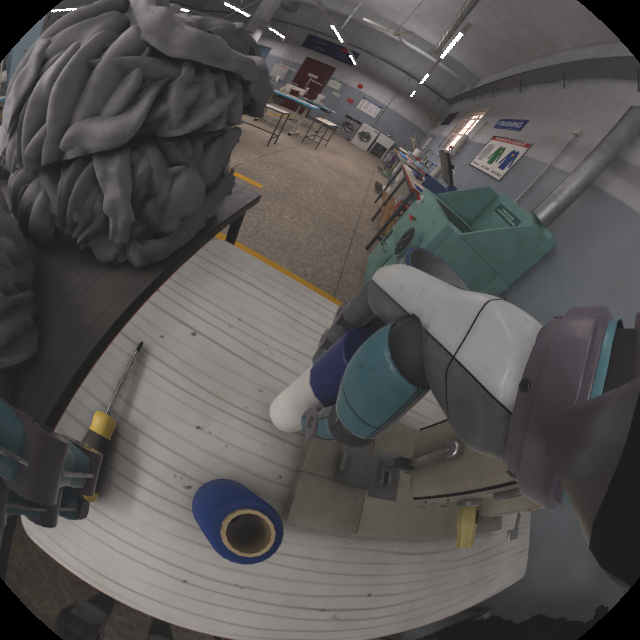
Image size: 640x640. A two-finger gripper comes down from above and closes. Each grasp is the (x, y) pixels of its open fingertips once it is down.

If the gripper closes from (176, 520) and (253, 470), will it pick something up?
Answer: No

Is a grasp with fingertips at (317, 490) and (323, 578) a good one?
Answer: No

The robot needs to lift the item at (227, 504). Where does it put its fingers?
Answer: [[198, 546], [273, 494]]

